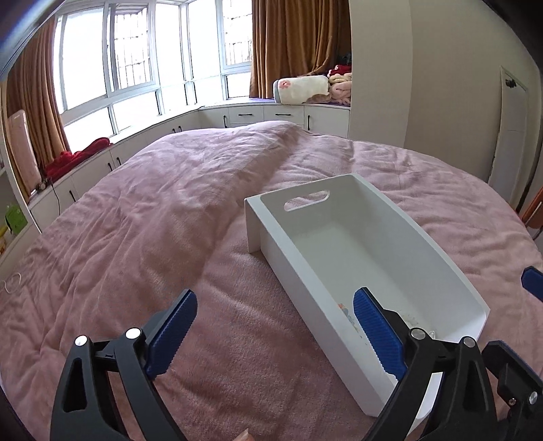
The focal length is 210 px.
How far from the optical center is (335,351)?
0.173 metres

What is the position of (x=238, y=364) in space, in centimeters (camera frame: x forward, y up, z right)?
(19.5, -14.3, -3.9)

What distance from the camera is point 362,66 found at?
33.99 inches

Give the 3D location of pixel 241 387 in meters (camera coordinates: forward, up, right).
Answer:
(0.176, -0.163, -0.034)

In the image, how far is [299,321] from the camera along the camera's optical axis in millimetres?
242

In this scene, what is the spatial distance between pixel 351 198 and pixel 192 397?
35.2 cm

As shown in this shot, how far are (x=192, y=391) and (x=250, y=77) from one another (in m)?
2.492

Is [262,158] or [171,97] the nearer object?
[262,158]

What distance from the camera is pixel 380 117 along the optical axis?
1039mm

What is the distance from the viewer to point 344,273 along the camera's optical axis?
29.3cm

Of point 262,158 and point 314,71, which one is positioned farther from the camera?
point 314,71

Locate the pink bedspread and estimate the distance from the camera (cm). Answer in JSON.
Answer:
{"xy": [170, 221], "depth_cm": 33.6}

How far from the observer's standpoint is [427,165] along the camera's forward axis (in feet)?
1.901

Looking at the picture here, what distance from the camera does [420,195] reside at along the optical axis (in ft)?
1.462

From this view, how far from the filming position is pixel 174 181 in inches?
21.33

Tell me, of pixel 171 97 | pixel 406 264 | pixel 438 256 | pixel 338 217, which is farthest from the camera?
pixel 171 97

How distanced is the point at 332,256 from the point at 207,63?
289.1 centimetres

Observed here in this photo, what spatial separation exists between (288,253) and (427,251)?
18.2 cm
